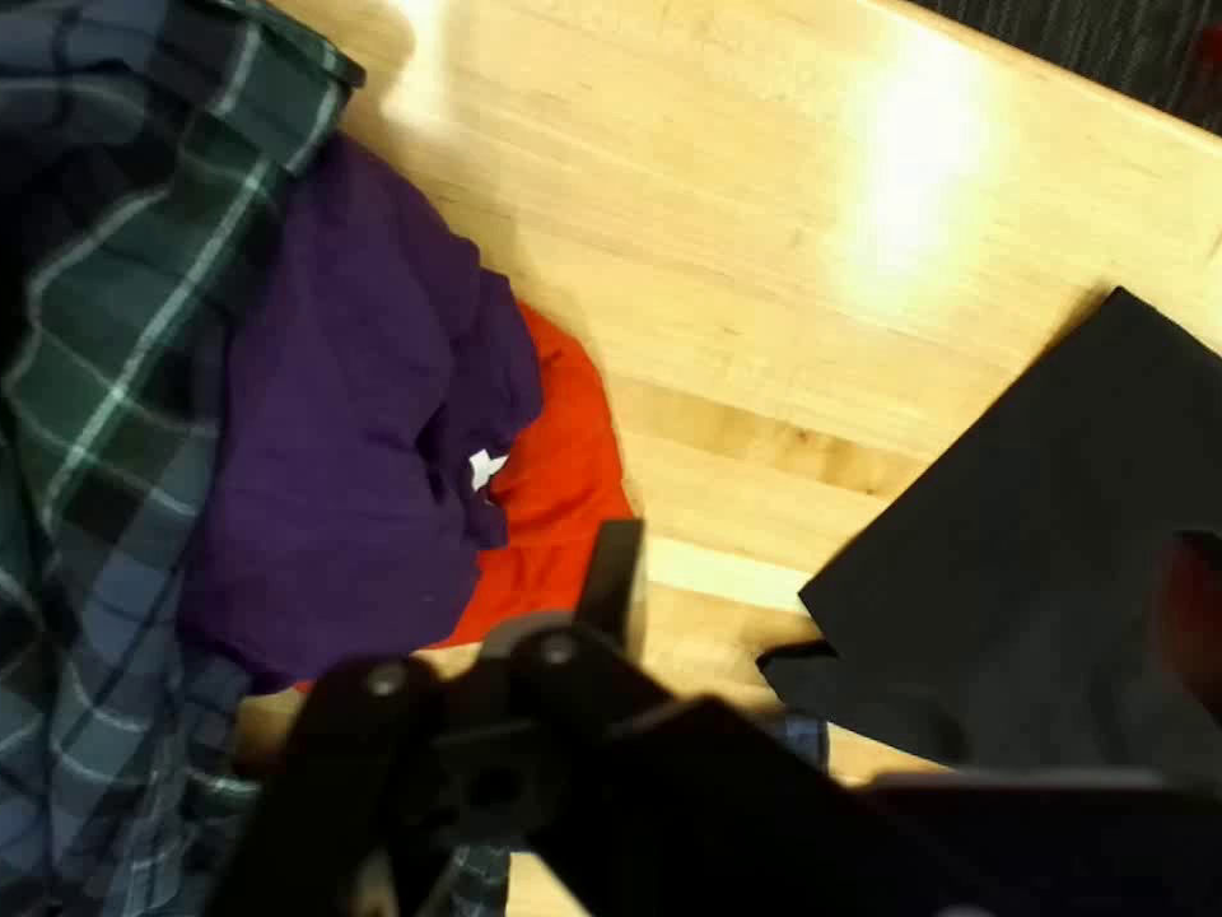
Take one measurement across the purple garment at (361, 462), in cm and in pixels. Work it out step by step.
Physical span ≈ 19.7 cm
Endpoints: (303, 677), (431, 206)
Apparent span = √((431 - 303)² + (677 - 206)²) = 488 px
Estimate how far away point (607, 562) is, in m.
0.138
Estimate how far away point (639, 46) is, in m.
0.354
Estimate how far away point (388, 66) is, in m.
0.345
